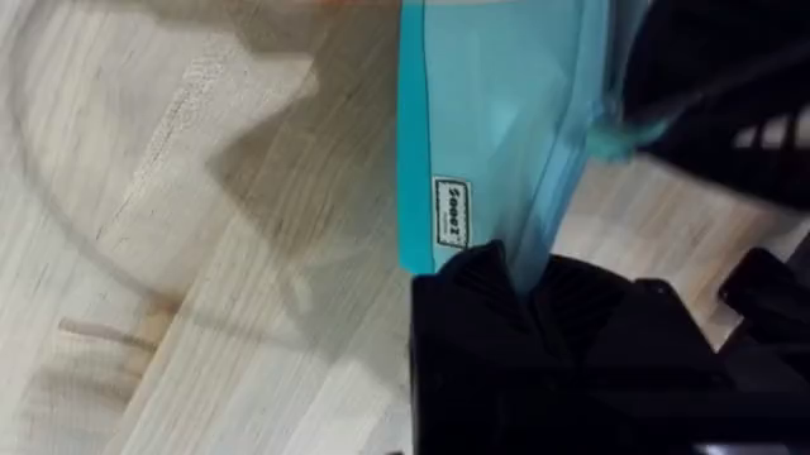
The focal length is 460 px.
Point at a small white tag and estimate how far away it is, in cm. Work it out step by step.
Position in the image: (451, 188)
Opposite edges: (451, 178), (451, 245)
Span in the image = 245 - 178 = 67 px
Real span ≈ 3.0 cm
Distance from the camera = focal length · real span / span in the image = 460 · 3.0 / 67 = 20.6 cm
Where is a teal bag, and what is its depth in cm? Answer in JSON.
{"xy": [508, 63], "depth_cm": 17.4}
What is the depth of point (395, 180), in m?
0.25
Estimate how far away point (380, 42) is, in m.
0.23
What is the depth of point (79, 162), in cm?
20.8
